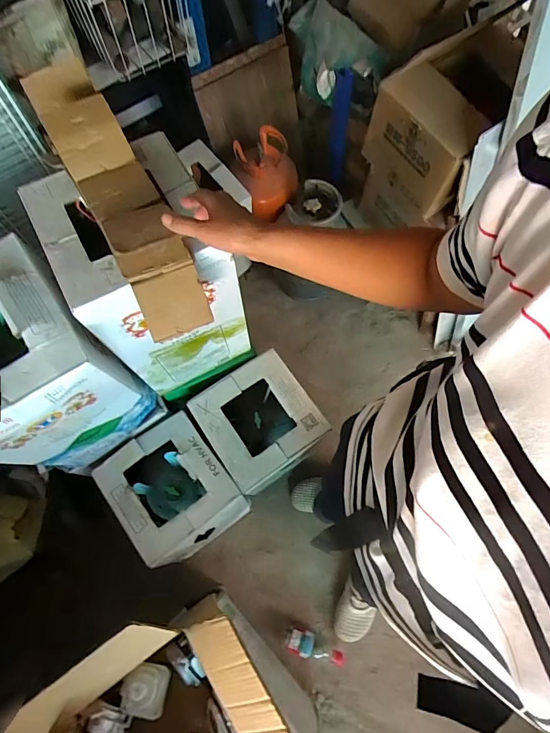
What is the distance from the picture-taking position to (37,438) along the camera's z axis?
655mm

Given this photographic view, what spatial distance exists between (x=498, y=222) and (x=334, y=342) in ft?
4.130

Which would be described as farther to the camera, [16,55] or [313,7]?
[313,7]

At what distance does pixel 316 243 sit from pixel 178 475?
0.729 meters

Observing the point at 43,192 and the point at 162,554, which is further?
the point at 162,554

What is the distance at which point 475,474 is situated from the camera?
22.6cm

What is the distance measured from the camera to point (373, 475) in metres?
0.384

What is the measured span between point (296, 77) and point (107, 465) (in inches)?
55.92

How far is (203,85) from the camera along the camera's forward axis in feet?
4.005

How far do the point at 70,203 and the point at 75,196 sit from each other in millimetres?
14

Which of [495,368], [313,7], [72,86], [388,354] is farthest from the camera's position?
[388,354]

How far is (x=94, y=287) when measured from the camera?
1.806ft

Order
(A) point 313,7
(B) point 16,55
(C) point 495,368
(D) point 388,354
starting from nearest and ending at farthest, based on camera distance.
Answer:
(C) point 495,368 < (B) point 16,55 < (A) point 313,7 < (D) point 388,354

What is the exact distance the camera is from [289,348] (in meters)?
1.431

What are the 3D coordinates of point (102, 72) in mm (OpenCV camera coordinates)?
(-427, -731, 996)

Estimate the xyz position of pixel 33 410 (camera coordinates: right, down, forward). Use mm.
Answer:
(-340, 61, 563)

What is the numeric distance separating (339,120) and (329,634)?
163.8 cm

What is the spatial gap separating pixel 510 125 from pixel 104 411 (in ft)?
3.126

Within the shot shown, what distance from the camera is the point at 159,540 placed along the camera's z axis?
0.838 meters

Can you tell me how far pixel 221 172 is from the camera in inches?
45.35

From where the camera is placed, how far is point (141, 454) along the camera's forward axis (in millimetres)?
894

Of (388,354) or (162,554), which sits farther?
(388,354)

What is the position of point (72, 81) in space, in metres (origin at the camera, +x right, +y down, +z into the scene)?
(-0.285, -0.402, 0.564)
